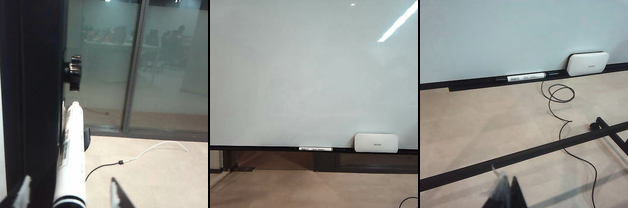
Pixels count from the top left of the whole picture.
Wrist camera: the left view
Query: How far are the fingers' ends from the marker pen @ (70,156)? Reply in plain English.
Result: Something like 2.0 cm.
